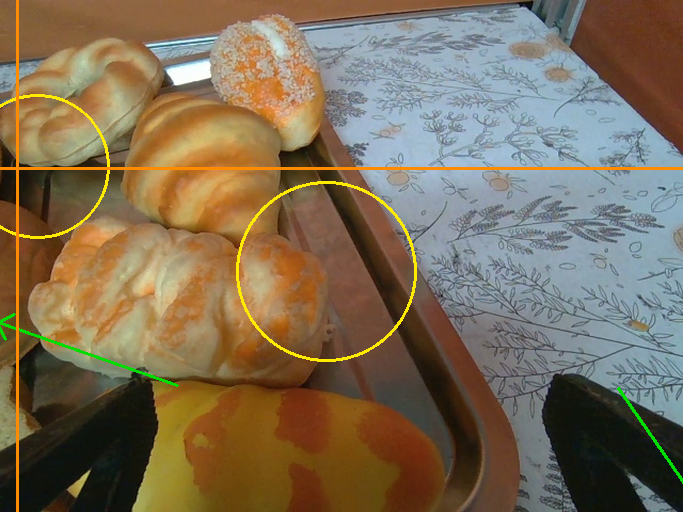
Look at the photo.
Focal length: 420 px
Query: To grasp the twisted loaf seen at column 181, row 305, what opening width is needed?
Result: 0.057 metres.
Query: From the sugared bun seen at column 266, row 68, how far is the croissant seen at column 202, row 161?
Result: 0.073 metres.
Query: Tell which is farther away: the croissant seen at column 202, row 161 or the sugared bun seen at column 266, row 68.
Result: The sugared bun.
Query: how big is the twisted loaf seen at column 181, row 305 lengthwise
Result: 0.107 metres.
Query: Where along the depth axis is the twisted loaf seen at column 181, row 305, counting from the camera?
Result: 0.140 metres.
